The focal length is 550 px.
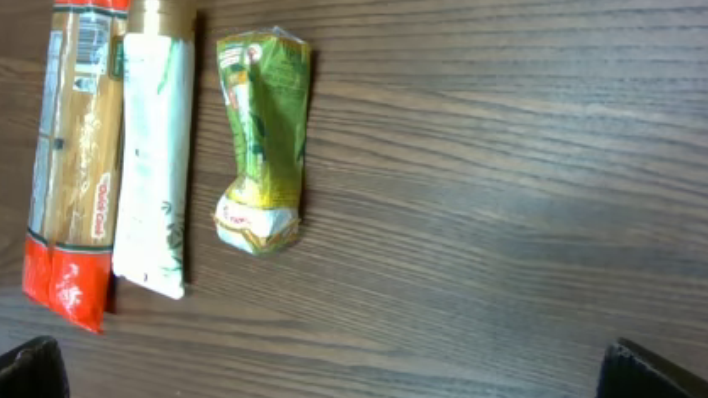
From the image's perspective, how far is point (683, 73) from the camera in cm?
29.1

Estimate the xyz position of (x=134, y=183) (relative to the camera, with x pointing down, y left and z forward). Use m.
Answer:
(-0.011, 0.161, 0.396)

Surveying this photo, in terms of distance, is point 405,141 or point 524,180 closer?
point 524,180

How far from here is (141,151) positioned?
386 millimetres

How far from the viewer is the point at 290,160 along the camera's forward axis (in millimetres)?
355

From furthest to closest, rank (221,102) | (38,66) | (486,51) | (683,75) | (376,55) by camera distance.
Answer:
(38,66) → (221,102) → (376,55) → (486,51) → (683,75)

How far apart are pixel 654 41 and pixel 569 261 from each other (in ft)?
0.417

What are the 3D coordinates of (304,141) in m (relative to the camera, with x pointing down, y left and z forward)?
(-0.039, 0.034, 0.370)

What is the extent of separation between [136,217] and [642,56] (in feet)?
1.124

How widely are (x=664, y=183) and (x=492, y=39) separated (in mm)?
123

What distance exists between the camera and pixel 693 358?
296 mm

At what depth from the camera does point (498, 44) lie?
0.324 metres

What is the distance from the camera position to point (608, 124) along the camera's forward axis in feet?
1.000

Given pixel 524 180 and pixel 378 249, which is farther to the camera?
pixel 378 249

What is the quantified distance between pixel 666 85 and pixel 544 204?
0.088 metres

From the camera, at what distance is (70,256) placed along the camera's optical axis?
410 mm

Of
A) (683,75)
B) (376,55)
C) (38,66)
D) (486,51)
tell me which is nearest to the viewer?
(683,75)

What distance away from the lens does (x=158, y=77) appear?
14.44 inches

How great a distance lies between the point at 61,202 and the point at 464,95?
0.306 metres

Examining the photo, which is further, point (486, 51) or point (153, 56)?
point (153, 56)

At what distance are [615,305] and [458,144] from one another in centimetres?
12.4

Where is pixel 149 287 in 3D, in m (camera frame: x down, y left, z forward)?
(0.067, 0.156, 0.415)

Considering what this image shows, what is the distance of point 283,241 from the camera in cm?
35.1
